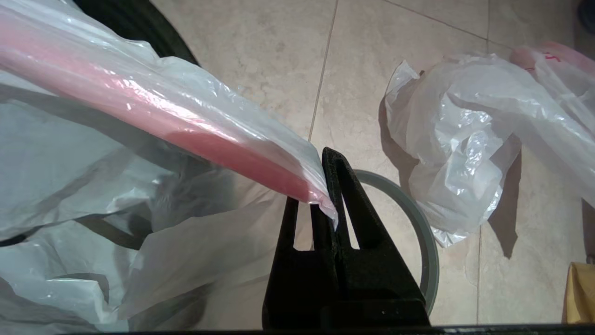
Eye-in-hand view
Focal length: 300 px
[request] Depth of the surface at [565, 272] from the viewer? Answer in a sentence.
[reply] In camera coordinates, the surface at [565, 272] has a depth of 484 millimetres.
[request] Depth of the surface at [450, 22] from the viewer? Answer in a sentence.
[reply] In camera coordinates, the surface at [450, 22] has a depth of 548 millimetres.
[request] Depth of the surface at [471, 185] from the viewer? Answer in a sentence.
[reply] In camera coordinates, the surface at [471, 185] has a depth of 360 millimetres.
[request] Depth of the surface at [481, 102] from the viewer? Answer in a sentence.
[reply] In camera coordinates, the surface at [481, 102] has a depth of 327 millimetres.
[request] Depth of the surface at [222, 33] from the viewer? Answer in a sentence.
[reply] In camera coordinates, the surface at [222, 33] has a depth of 436 millimetres.
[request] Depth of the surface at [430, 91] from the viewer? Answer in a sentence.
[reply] In camera coordinates, the surface at [430, 91] has a depth of 353 millimetres.
